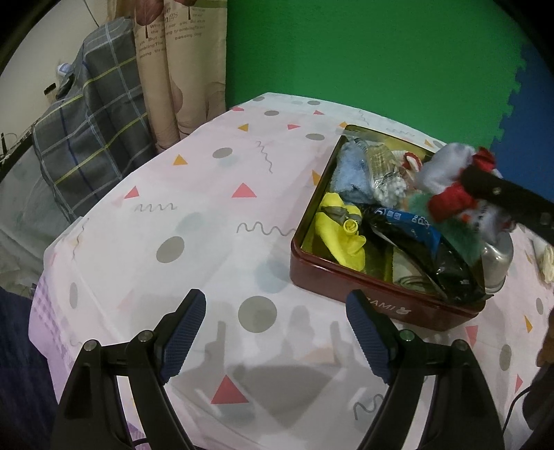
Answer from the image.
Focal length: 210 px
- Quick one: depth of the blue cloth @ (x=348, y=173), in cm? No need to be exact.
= 22
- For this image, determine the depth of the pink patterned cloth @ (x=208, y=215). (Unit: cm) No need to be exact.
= 23
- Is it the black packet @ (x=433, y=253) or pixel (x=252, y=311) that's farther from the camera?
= pixel (x=252, y=311)
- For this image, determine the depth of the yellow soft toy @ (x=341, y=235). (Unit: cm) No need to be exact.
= 16
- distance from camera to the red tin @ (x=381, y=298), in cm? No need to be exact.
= 14
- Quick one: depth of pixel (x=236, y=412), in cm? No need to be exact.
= 12
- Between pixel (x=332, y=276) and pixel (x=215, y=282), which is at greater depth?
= pixel (x=215, y=282)
